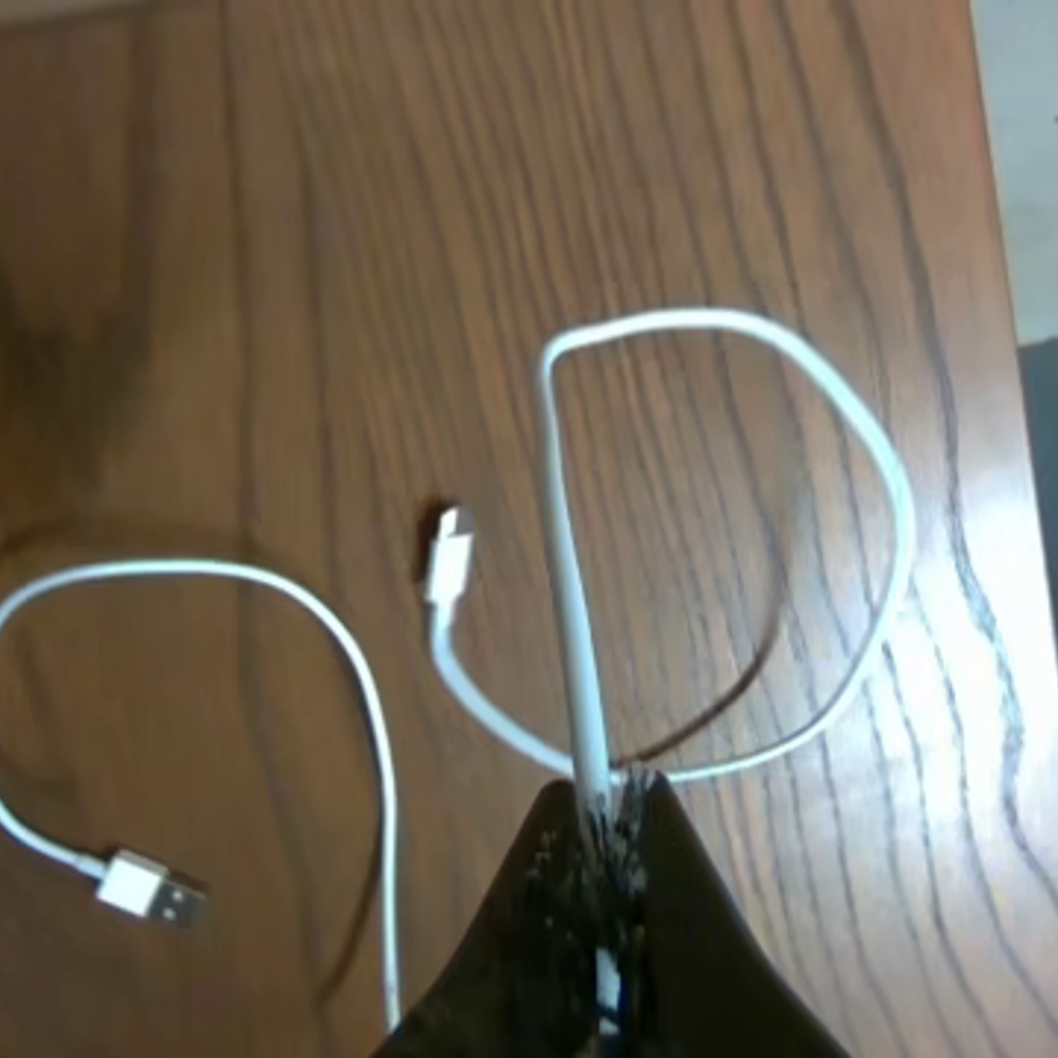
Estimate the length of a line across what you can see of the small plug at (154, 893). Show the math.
Real span: about 2.6 cm
Endpoints: (107, 873), (199, 912)
Span in pixels = sqrt((199 - 107)^2 + (912 - 873)^2) = 100 px
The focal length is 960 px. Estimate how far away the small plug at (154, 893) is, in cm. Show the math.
Depth = focal length * real span / span in pixels = 960 * 2.6 / 100 = 25.0 cm
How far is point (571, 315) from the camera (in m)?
0.243
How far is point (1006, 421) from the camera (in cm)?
25.4
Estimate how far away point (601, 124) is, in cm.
23.7
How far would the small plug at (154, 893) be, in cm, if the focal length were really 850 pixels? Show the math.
Depth = focal length * real span / span in pixels = 850 * 2.6 / 100 = 22.1 cm
